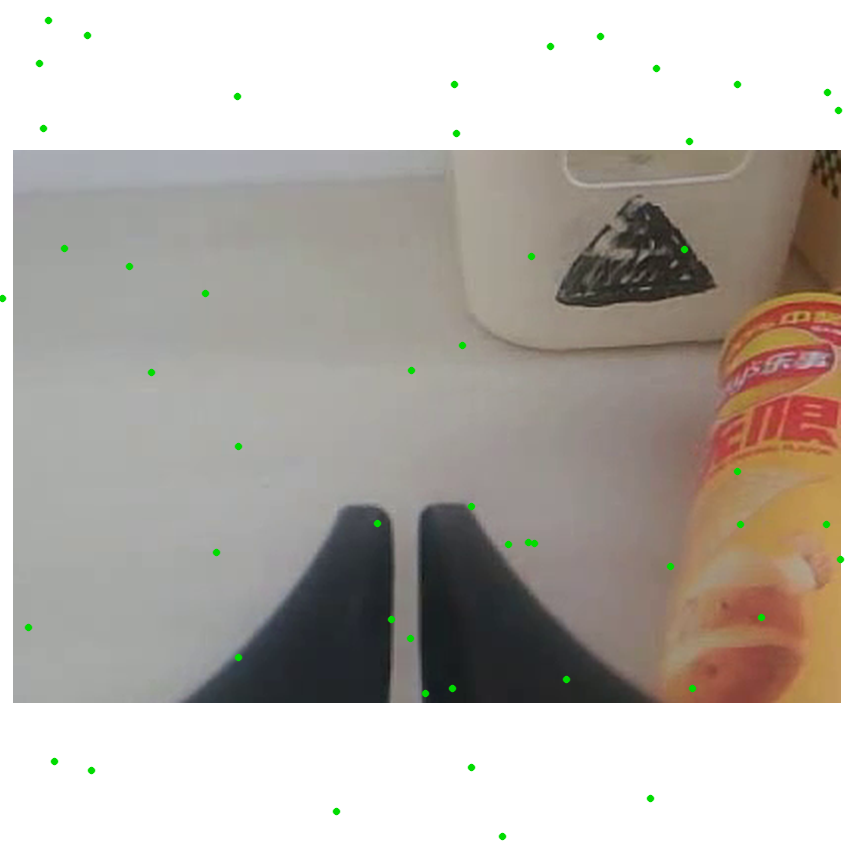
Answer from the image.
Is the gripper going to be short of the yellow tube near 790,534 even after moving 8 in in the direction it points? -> No
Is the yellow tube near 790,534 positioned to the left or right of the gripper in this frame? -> right
